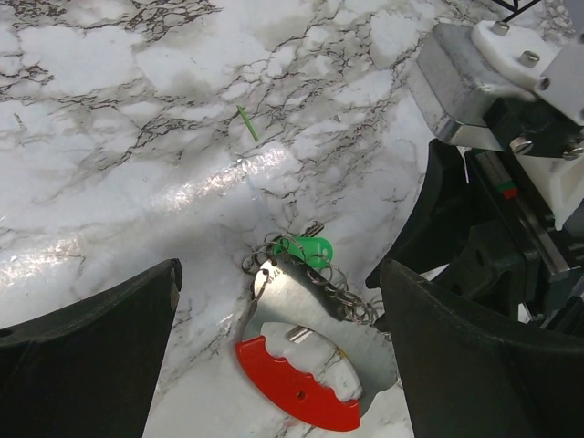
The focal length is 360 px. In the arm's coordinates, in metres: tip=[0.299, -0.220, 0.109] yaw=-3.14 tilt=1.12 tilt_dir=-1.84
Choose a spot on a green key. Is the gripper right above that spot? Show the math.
Green key: pixel (315, 246)
Where the gripper would land: (215, 275)
Gap right in the picture ≈ 0.072 m
Gap up in the picture ≈ 0.021 m
Picture right, in the arm's axes = (cos(yaw), sin(yaw)) = (cos(-3.14), sin(-3.14)) = (-1.000, -0.002)
Picture up, in the arm's axes = (-sin(yaw), cos(yaw)) = (0.002, -1.000)
Move = gap right × picture right + gap up × picture up = 0.072 × (-1.000, -0.002) + 0.021 × (0.002, -1.000) = (-0.072, -0.021) m
Target = tip + move = (0.299, -0.220) + (-0.072, -0.021) = (0.227, -0.241) m
Length of the move = √((-0.072)² + (-0.021)²) = 0.075 m
Lined up (within 0.02 m)? 0.075 ≥ 0.02, so no
